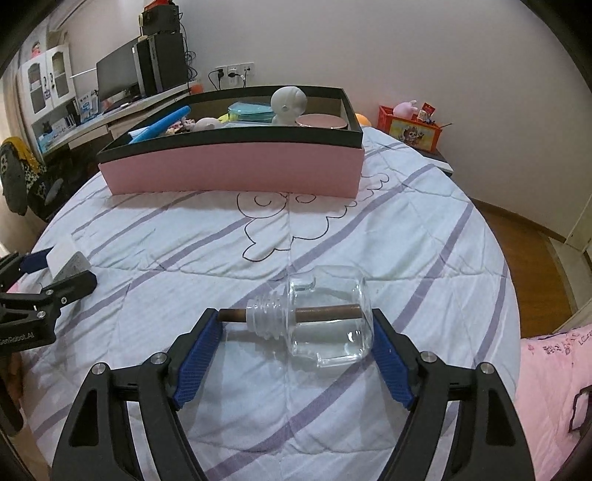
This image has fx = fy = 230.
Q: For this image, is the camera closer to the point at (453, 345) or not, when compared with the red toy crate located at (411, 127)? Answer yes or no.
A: yes
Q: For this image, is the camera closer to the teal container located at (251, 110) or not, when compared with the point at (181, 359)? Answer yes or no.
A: no
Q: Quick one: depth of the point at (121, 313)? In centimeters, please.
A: 11.3 cm
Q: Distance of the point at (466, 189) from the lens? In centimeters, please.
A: 126.7 cm
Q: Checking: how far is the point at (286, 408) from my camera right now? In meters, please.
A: 0.085 m
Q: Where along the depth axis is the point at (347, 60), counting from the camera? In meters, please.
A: 0.868 m
